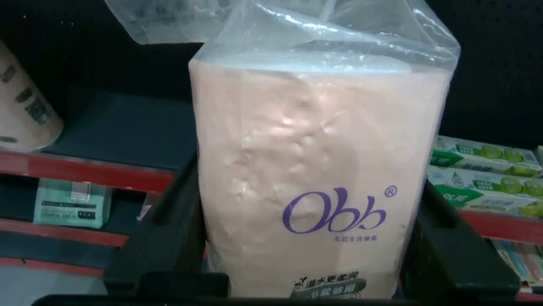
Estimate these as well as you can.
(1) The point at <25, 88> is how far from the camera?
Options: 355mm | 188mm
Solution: 355mm
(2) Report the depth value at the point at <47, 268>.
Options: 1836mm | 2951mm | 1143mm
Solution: 1143mm
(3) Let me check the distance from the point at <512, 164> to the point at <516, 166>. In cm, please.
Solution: 0.6cm
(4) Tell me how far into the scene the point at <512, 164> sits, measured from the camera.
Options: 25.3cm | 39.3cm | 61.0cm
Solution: 39.3cm
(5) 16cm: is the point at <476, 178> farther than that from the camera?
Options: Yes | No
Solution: Yes
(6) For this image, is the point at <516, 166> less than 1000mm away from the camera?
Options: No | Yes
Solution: Yes
